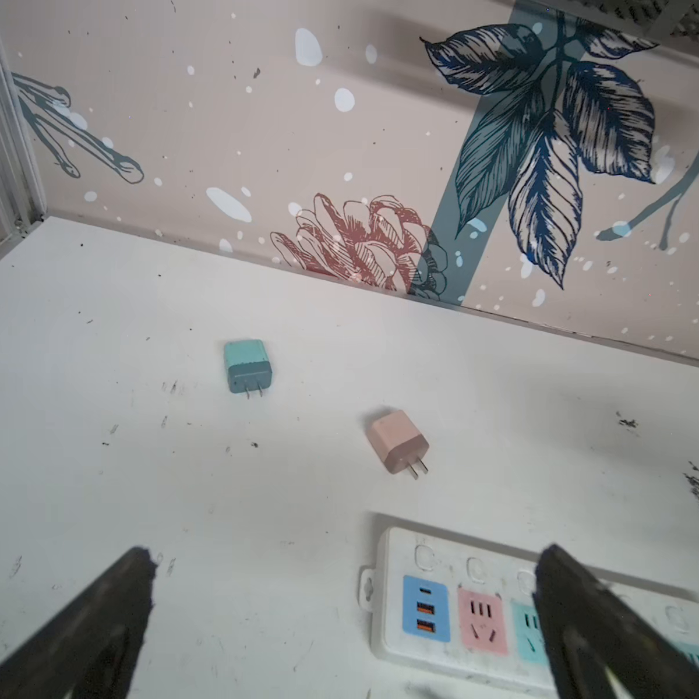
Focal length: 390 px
Suppose the image is mirrored top-to-bottom; is the teal plug at (244, 355) then positioned lower in it than the white power strip at (446, 595)?
Answer: yes
If the image is covered over from the bottom upward, is the white power strip at (446, 595) hidden before the teal plug at (244, 355)?
Answer: yes
If the wrist camera rolled 180 degrees about its lens axis, on which side of the teal plug at (244, 355) would the pink plug at (399, 445) appear, left or right?
Answer: left
For 'the gripper does not have the teal plug at (244, 355) on its ___ side' to be accurate in the camera view, which word goes in the blank, left or right?
Answer: right
